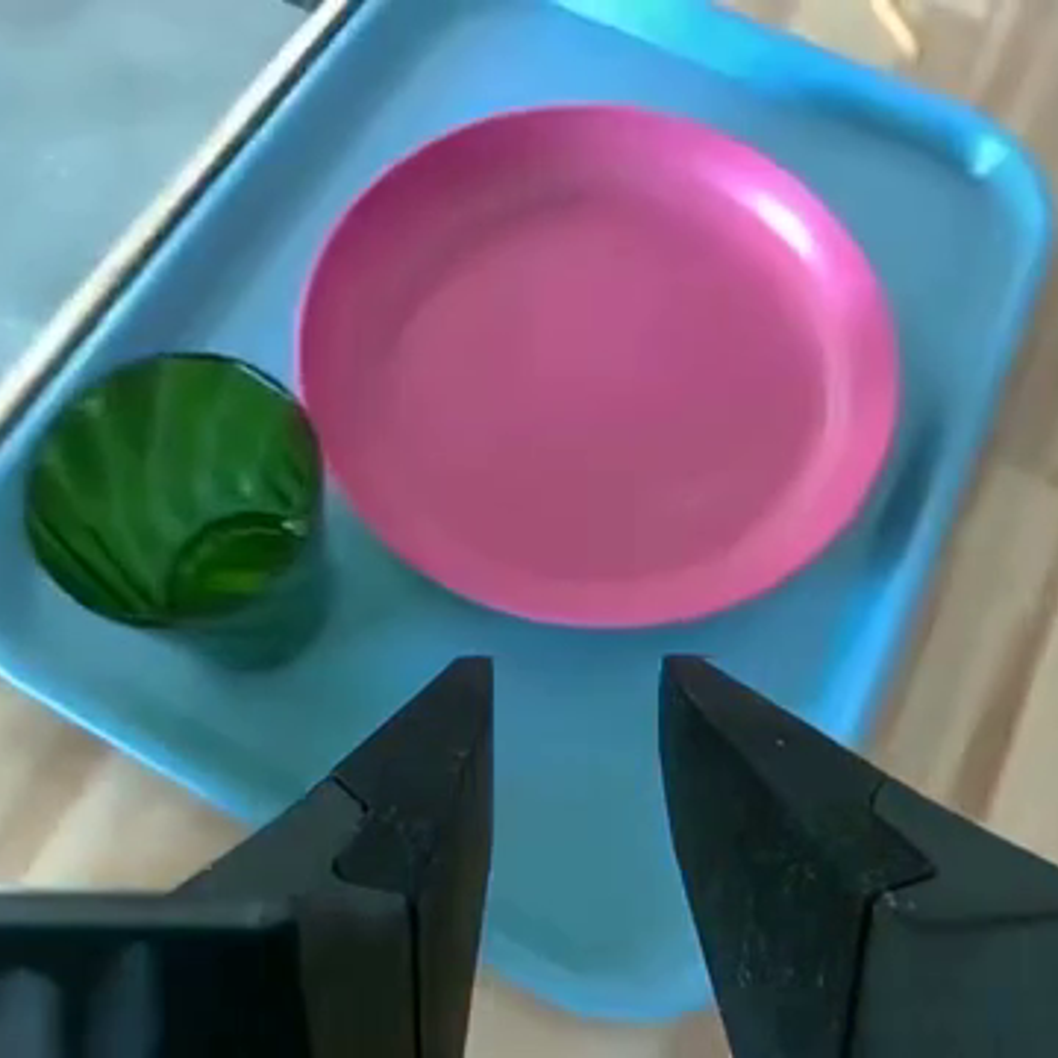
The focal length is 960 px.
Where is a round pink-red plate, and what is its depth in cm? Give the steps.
Pixel: (601, 357)
Edges: (301, 365), (894, 365)
Apparent size = 894 - 301 = 593 px
Real size ≈ 24.6 cm
Depth = focal length × real size / apparent size = 960 × 24.6 / 593 = 39.8 cm
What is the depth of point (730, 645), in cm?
38.7
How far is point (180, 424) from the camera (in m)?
0.319
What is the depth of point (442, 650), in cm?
38.4
